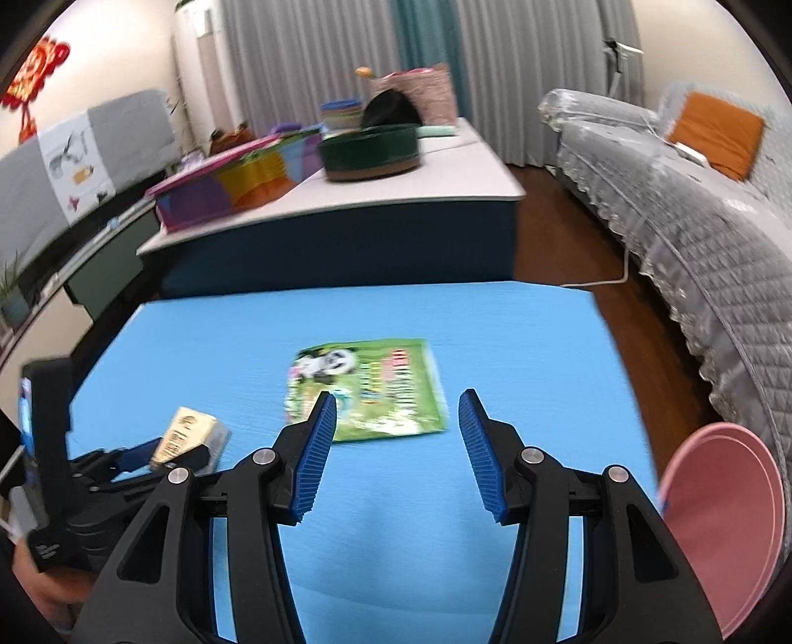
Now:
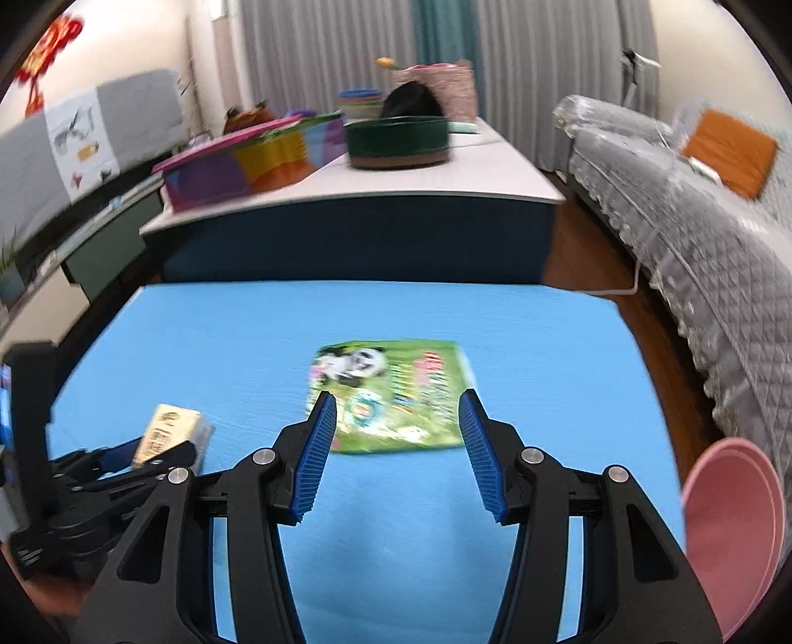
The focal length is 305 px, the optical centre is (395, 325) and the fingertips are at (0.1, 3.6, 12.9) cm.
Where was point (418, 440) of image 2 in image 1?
[386, 430]
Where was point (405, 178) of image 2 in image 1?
[378, 188]
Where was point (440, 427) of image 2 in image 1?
[405, 418]
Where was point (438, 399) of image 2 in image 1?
[403, 392]
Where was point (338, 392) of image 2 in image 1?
[313, 390]
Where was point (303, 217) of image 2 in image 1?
[284, 232]
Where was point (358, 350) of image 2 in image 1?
[332, 351]
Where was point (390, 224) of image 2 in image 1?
[363, 233]
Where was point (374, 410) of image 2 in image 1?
[344, 404]
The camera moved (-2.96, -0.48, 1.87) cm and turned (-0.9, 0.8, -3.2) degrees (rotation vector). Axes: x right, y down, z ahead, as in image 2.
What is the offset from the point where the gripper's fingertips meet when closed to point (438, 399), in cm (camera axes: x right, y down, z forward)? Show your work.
Match in image 1: (403, 392)
Lens distortion: small
Without the rotation = (403, 392) rotated by (0.9, -0.8, 3.2) degrees = (395, 387)
Disparity in x = 395 − 438 = -43 px
Pixels from centre = 395 − 395 = 0 px
Depth = (focal length × move right − pixels from centre × move ahead) ÷ disparity = (305 × (-2.96) − 0 × 1.87) ÷ (-43) = (-902.8 − 0) ÷ (-43) = -902.8 ÷ (-43) = 21.0 cm
Right of the camera ≈ 3.0 cm
Down from the camera ≈ 5.3 cm
From the fingertips = (right, down, depth) − fingertips = (3.0, 5.3, 21.0) − (0.1, 3.6, 12.9) = (2.9, 1.7, 8.1) cm
Between the fingers? no
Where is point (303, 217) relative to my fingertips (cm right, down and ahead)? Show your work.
Match in image 1: (284, 232)
Lens distortion: too large to triangulate
Depth ≈ 30.0 cm
Right of the camera ≈ -9.8 cm
Down from the camera ≈ -11.4 cm
From the fingertips = (right, down, depth) − fingertips = (-9.8, -11.4, 30.0) − (0.1, 3.6, 12.9) = (-9.9, -15.0, 17.1) cm
Between the fingers? no
